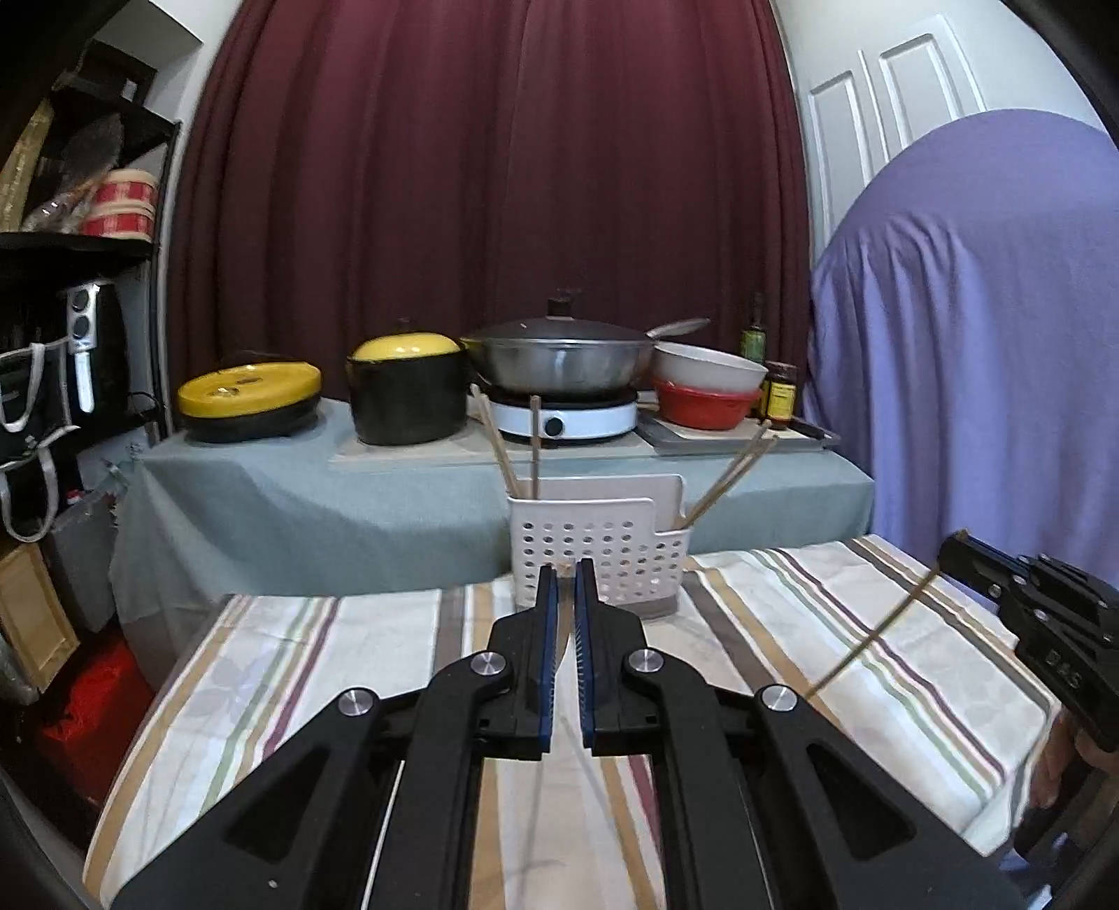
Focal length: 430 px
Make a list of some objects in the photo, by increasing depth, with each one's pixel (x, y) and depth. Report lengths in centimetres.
1. white plastic basket: [624, 524], 40.8 cm
2. black pot yellow lid: [245, 390], 56.3 cm
3. silver wok with lid: [558, 355], 57.0 cm
4. white portable stove: [561, 422], 60.9 cm
5. black pot yellow lid: [408, 345], 62.0 cm
6. white bowl: [696, 367], 66.9 cm
7. red bowl: [683, 406], 72.1 cm
8. brown glass jar: [778, 403], 74.3 cm
9. green glass bottle: [754, 339], 78.6 cm

